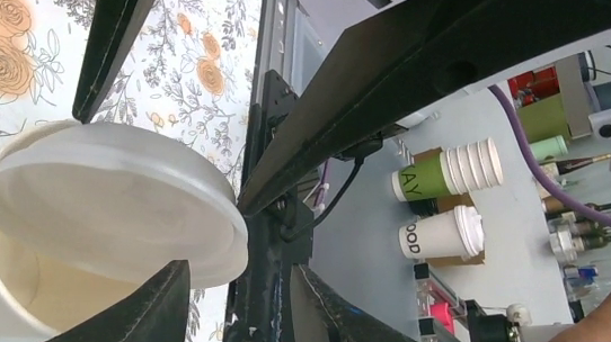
Moving straight at a fixed speed, which of the lid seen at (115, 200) or the cup would take the camera fewer seconds to touch?
Answer: the lid
If crop_x is updated from the lid's center x to the cup's center x, does the crop move toward the left or right?
Answer: right
From the viewpoint of someone facing the lens, which side is the cup on when compared to the lid, right or left?
Answer: left
Which of the cup or the lid could the wrist camera touch with a shorter straight move?
Answer: the lid
